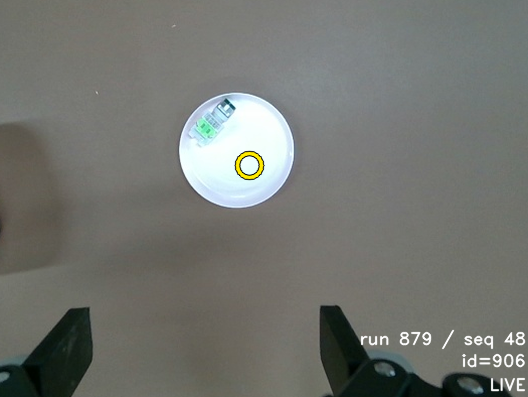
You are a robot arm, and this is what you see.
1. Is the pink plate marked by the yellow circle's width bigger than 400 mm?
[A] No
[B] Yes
[A]
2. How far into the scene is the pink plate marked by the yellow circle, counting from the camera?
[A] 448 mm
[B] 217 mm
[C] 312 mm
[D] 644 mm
[D]
